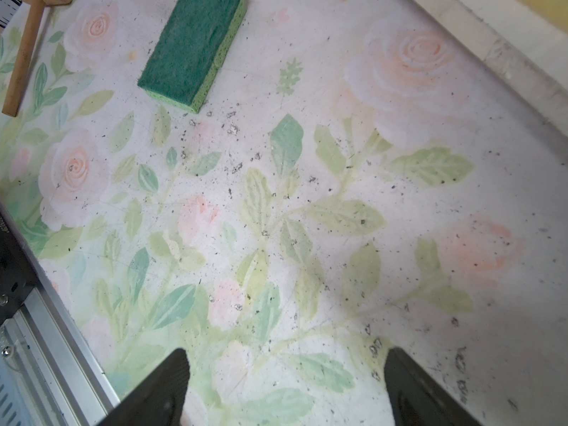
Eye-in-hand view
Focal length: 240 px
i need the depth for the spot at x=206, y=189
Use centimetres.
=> 22.7 centimetres
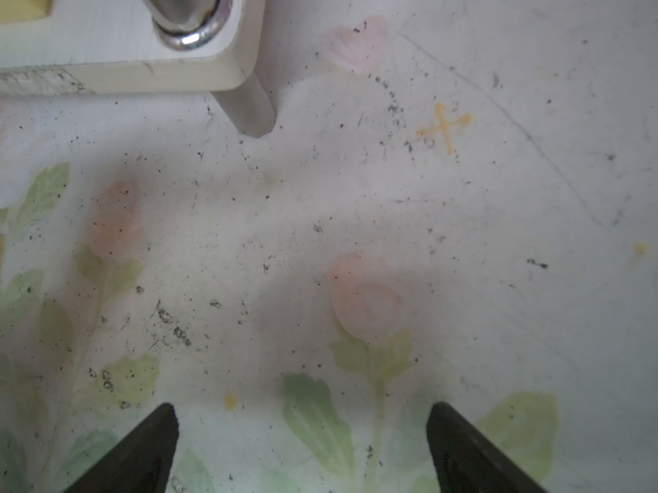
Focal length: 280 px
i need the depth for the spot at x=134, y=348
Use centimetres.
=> 15.0 centimetres
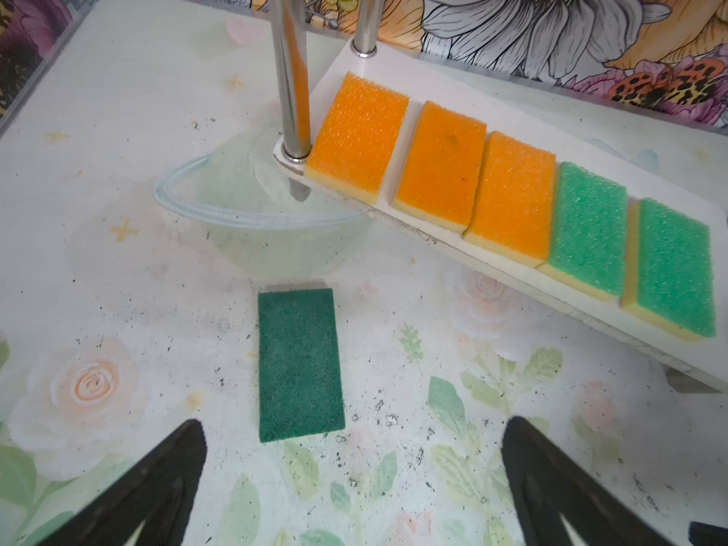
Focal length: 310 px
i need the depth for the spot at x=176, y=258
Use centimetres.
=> 29.8 centimetres
